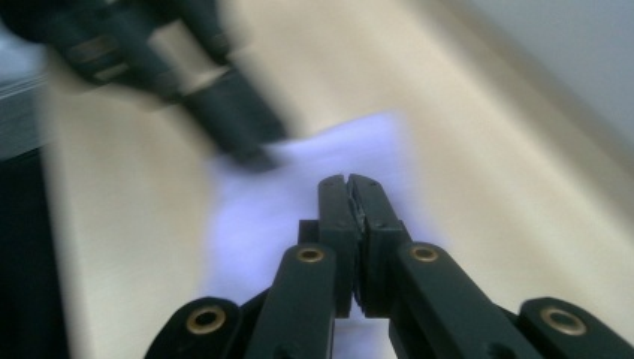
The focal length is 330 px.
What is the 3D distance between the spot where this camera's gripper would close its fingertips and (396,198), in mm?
53

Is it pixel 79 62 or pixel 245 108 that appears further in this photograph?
pixel 245 108

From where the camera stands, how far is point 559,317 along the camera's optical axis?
0.05 metres

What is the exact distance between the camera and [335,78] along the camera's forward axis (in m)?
0.19

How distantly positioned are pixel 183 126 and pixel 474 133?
0.515ft

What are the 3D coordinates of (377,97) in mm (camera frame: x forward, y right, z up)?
(185, 35, 46)

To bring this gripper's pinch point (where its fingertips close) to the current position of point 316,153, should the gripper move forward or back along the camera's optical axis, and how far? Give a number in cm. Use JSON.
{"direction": "forward", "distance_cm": 5.5}

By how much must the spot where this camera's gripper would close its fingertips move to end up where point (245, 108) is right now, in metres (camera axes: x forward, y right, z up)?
(0.008, -0.035, 0.033)

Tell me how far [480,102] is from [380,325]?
13.4 centimetres

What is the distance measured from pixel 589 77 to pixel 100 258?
245 mm

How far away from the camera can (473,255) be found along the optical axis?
143mm

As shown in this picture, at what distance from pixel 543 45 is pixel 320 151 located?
0.432ft

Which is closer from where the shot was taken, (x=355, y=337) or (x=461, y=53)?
(x=355, y=337)

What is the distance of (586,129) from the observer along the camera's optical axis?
0.571ft

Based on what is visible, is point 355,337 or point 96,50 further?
point 355,337

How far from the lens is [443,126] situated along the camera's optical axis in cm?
17.6

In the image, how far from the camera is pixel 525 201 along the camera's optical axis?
15.5 cm

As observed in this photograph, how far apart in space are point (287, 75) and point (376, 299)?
0.509 feet

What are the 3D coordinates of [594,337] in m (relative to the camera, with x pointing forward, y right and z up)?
(0.047, 0.040, -0.023)

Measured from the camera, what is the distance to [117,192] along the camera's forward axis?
0.16 m

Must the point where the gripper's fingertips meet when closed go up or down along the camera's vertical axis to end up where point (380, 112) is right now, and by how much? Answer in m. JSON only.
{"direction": "up", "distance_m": 0.043}

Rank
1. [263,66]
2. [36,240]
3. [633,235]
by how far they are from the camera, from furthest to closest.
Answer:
1. [36,240]
2. [263,66]
3. [633,235]

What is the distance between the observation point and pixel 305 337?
1.74 inches

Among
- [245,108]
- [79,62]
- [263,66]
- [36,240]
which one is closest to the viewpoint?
[79,62]

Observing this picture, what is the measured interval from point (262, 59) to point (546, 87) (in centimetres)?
16.7

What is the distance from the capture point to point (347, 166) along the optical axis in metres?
0.16

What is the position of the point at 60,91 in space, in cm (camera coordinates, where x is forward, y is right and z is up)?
(18.7, -14.9, 5.1)
